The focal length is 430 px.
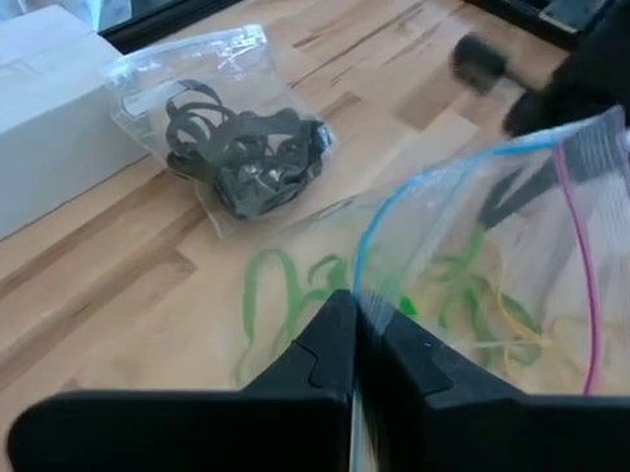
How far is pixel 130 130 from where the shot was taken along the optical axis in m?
0.288

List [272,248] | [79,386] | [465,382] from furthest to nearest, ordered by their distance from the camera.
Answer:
1. [272,248]
2. [79,386]
3. [465,382]

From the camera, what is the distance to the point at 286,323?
0.930ft

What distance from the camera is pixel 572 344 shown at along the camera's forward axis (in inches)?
12.14

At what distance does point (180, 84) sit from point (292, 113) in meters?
0.085

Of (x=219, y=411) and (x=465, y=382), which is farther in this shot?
(x=465, y=382)

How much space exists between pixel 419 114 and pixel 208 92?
21.6 centimetres

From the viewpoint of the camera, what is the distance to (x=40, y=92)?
264 millimetres

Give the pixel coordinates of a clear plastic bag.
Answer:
(511, 249)

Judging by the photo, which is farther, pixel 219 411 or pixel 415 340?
pixel 415 340

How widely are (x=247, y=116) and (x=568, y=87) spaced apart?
0.707 ft

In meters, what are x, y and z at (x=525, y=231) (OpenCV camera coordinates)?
(0.173, -0.004, 0.353)

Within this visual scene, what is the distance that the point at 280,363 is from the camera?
6.7 cm

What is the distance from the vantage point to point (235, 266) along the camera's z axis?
0.305 metres

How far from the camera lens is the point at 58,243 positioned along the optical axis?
29.5cm

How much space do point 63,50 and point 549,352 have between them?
1.312ft

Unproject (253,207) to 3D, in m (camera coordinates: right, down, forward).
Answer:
(-0.043, -0.020, 0.296)

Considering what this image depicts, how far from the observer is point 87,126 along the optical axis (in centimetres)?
28.5
